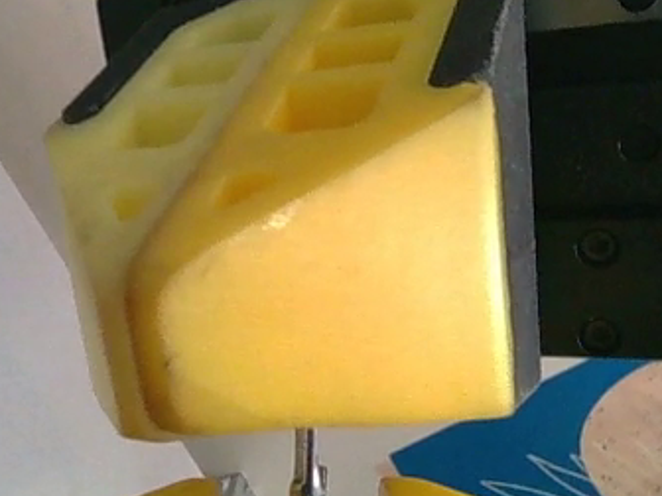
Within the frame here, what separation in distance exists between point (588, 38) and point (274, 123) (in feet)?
0.224

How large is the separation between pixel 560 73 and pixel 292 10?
4.7 cm

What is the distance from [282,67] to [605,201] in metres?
0.063

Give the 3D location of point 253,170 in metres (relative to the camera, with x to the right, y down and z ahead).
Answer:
(-0.007, -0.007, 0.068)

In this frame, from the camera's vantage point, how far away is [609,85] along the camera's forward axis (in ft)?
0.397

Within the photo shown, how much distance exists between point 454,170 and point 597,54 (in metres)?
0.068

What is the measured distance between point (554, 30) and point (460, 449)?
59.7 cm

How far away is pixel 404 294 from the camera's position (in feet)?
0.221

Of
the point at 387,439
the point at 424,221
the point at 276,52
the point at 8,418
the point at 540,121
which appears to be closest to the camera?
the point at 424,221

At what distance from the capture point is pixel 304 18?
98 mm

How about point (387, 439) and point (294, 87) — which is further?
point (387, 439)

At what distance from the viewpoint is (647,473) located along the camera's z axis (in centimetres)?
67.2

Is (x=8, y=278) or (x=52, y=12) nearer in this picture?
(x=8, y=278)

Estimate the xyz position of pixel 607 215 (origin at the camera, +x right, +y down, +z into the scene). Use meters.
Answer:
(0.043, -0.005, 0.124)

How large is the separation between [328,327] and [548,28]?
0.080 metres

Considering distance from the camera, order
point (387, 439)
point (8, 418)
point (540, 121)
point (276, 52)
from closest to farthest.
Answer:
point (276, 52), point (540, 121), point (8, 418), point (387, 439)

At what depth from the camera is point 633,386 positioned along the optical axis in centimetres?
65.0

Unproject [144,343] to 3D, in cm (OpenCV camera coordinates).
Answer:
(-1.4, 0.7, 5.9)

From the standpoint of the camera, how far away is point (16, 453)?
1.357ft

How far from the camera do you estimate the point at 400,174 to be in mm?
66

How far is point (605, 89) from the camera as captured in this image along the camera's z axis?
12.1 cm

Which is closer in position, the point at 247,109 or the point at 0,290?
the point at 247,109

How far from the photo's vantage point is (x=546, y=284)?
12.7cm
